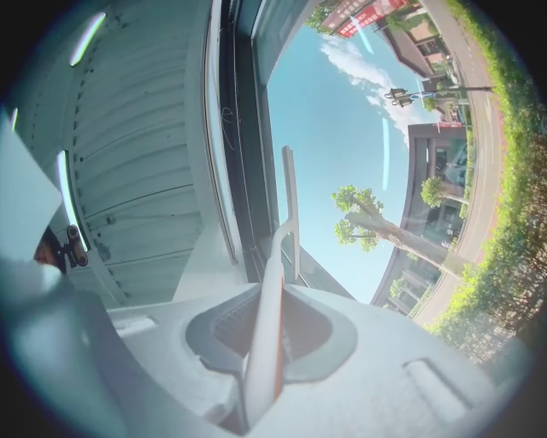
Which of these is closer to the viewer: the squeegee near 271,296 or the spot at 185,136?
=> squeegee near 271,296
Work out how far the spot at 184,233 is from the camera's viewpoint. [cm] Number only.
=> 126.0
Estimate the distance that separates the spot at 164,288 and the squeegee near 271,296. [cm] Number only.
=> 212.8
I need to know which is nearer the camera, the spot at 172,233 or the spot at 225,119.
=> spot at 225,119
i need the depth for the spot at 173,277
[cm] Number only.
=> 134.6
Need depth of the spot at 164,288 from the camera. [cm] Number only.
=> 133.8
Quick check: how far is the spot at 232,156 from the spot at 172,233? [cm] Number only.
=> 139.6
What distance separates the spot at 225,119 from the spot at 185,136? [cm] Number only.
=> 117.3
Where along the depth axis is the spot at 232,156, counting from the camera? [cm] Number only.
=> 30.5
